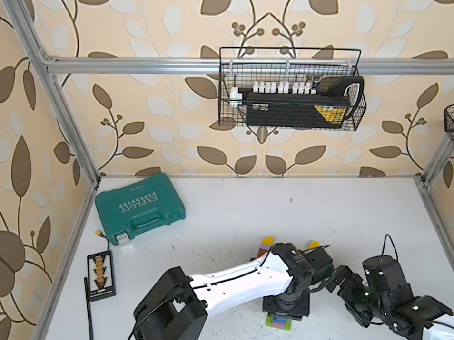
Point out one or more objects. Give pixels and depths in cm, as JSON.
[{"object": "red black cable yellow plug", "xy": [108, 249], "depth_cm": 103.4}, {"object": "black parallel charging board", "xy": [103, 276], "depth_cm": 97.1}, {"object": "green plastic tool case", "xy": [130, 212], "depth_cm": 107.3}]
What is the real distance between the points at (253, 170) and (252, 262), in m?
0.70
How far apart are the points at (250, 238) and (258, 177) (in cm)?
28.9
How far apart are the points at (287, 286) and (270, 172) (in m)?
0.70
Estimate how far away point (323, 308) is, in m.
0.93
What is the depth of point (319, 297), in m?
0.95
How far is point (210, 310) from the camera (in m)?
0.50
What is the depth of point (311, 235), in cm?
107.9
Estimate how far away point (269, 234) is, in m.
1.07
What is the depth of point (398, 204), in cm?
115.5
